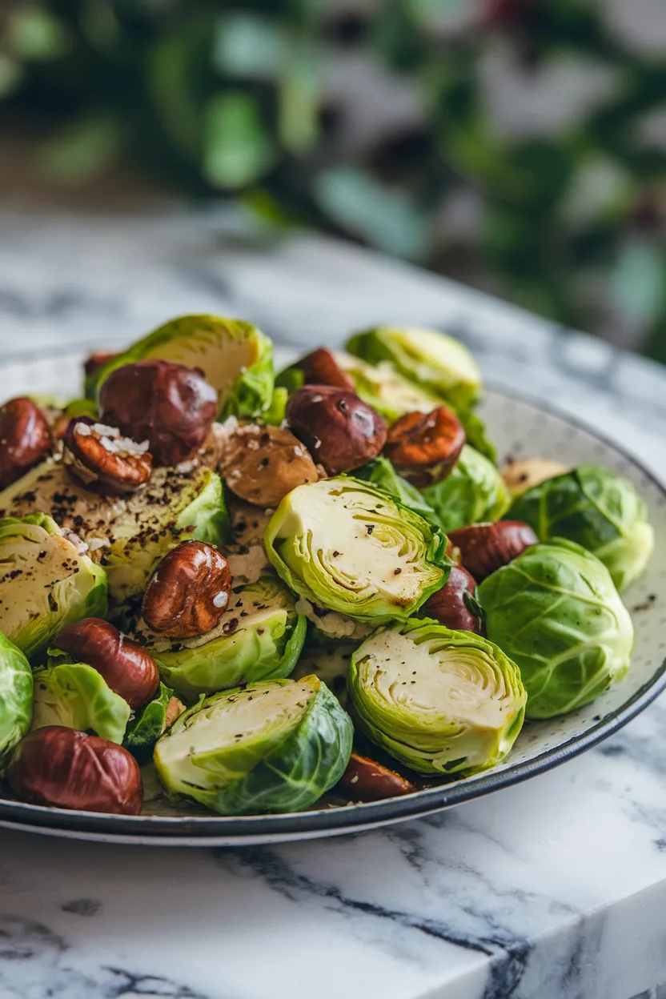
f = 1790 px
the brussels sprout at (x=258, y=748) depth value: 34.9 centimetres.
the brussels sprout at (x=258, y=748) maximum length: 3.9 centimetres.
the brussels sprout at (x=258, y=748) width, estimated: 2.4 centimetres.
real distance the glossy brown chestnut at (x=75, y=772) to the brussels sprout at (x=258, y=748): 3.5 centimetres.
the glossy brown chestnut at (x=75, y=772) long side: 2.5 centimetres.
